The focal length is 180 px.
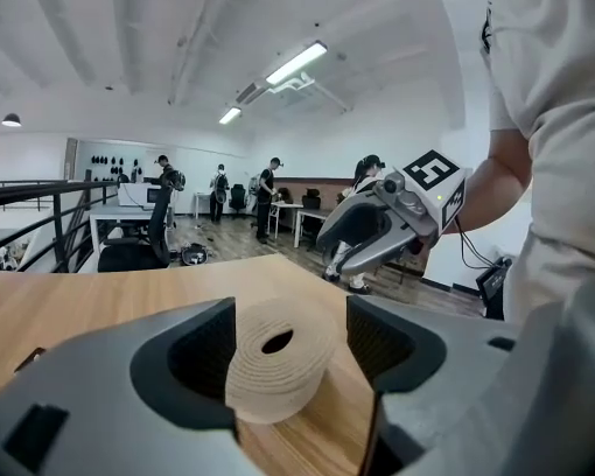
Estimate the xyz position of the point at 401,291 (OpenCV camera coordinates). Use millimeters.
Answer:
(1328, 706, 2084)

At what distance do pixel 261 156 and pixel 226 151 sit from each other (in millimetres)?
1194

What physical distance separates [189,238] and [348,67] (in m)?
4.12

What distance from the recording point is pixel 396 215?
0.21 metres

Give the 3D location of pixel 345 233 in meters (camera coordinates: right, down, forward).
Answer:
(0.071, -0.005, 0.254)

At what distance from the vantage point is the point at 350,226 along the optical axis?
0.828 ft

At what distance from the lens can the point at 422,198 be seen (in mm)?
183

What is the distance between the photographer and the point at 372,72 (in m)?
1.98

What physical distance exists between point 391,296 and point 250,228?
3.57 metres

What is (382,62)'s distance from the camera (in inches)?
67.26

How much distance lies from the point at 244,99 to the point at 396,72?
8.852ft

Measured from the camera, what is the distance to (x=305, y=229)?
11.728 feet

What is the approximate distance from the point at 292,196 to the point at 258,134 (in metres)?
2.80

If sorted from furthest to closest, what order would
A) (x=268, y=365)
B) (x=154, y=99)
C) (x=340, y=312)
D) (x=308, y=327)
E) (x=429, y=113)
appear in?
(x=154, y=99), (x=429, y=113), (x=340, y=312), (x=308, y=327), (x=268, y=365)

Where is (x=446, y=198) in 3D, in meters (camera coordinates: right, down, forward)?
(0.163, -0.038, 0.158)

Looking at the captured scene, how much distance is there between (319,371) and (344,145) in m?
3.47

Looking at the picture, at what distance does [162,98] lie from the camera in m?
3.25

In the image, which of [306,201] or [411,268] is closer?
[411,268]

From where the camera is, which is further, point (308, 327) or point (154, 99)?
point (154, 99)

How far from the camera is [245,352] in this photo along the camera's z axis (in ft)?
0.74

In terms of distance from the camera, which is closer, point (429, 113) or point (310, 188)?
point (429, 113)

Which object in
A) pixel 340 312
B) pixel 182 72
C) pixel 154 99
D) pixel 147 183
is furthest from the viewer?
pixel 154 99

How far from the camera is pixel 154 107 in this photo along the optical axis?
127.64 inches
